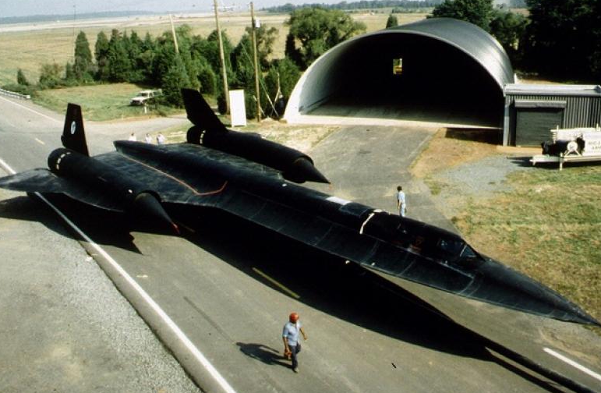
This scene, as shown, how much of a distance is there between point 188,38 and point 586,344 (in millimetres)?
72442

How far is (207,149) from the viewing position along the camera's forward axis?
2501cm

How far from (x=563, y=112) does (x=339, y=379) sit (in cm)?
2524

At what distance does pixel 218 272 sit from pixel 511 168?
1775 cm

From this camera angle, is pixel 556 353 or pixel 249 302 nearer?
pixel 556 353

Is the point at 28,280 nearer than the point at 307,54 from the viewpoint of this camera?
Yes

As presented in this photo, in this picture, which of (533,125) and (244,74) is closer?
(533,125)

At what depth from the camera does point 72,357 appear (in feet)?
41.4

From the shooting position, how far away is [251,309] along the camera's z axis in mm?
14572

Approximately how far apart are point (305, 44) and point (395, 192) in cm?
5995

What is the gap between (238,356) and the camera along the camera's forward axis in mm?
12430

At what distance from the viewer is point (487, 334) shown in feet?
43.0

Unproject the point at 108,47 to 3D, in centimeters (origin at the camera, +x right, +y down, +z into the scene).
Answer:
(-2791, -2174, 7375)

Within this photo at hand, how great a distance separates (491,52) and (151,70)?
4497 cm

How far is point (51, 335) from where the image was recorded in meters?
13.6

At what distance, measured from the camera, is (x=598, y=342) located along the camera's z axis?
1279 cm

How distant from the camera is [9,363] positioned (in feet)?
40.9

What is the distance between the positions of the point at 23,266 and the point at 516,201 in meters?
19.8

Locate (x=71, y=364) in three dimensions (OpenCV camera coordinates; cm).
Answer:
(-555, 407, 1235)

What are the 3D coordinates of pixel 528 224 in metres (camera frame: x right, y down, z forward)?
(8.99, 1.12, 19.74)

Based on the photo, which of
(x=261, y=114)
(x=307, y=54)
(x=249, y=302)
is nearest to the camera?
(x=249, y=302)

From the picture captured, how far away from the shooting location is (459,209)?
2172 cm

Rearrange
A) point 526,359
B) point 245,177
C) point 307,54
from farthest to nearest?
point 307,54 > point 245,177 > point 526,359
